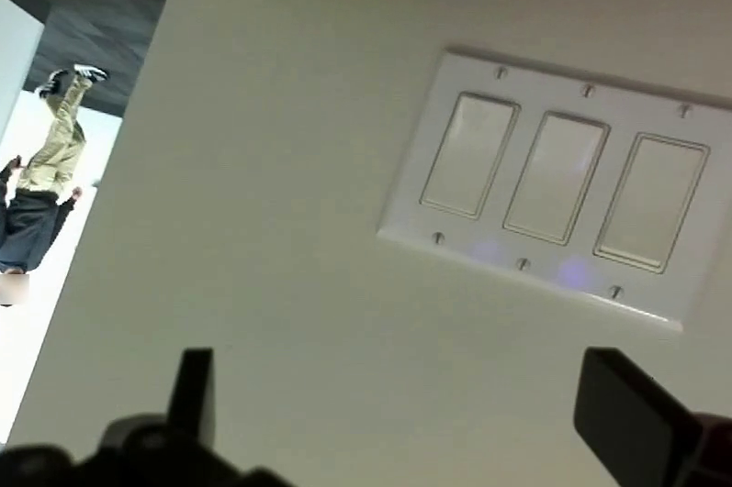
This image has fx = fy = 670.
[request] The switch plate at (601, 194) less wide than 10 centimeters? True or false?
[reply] False
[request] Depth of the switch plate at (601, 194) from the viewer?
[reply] 35.0 centimeters
